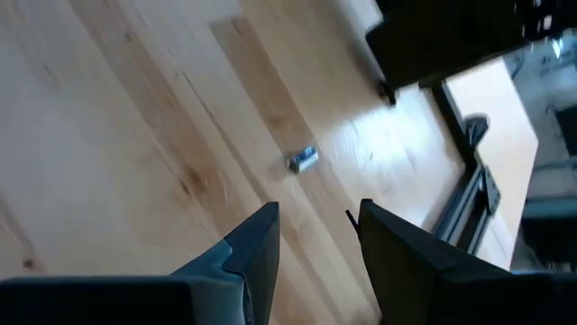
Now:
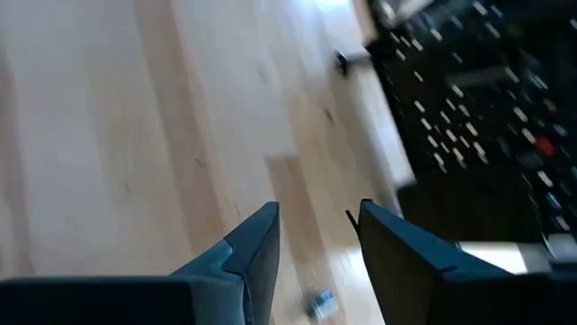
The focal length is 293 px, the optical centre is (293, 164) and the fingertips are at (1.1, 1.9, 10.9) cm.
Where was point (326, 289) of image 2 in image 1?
[309, 145]
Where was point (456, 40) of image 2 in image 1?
out of view
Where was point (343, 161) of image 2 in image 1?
[299, 15]
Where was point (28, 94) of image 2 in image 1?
out of view
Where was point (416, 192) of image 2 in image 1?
[385, 30]
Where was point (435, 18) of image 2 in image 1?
out of view
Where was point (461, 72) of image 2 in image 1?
out of view
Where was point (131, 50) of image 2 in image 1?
out of view
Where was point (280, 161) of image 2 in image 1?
[226, 24]
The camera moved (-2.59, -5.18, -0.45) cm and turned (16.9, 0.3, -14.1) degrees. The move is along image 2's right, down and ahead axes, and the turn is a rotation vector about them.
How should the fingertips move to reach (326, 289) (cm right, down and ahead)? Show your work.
Match in image 1: (309, 145)
Lens distortion: small
With the camera's turn undone = (309, 145) rotated by (-16.9, -0.3, 14.1) degrees = (301, 236)
Parallax in y = 236 - 289 = -53 px
Pixels from centre = 236 - 164 = 72 px
Depth = (focal length * move down - pixels from centre * move ahead) / parallax = (293 * (-5.18) - 72 * (-0.45)) / (-53) = (-1517.74 - (-32.4)) / (-53) = -1485.34 / (-53) = 28.0 cm
Right of the camera = (x - centre x) * depth / focal length = (326 - 293) * 28.0 / 293 = 3.2 cm
Down from the camera = (y - centre y) * depth / focal length = (289 - 164) * 28.0 / 293 = 11.9 cm
Offset = (right, down, depth) - fingertips = (3.2, 11.9, 28.0) - (1.1, 1.9, 10.9) = (2.1, 10.0, 17.1) cm
Is that point where the fingertips would close? no
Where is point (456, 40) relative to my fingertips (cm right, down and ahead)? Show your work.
Match in image 1: out of view, so can't triangulate
Estimated depth ≈ 26.8 cm
Right of the camera ≈ 15.1 cm
Down from the camera ≈ -11.5 cm
Offset = (right, down, depth) - fingertips = (15.1, -11.5, 26.8) - (1.1, 1.9, 10.9) = (14.0, -13.4, 15.9) cm
Is that point where the fingertips would close? no
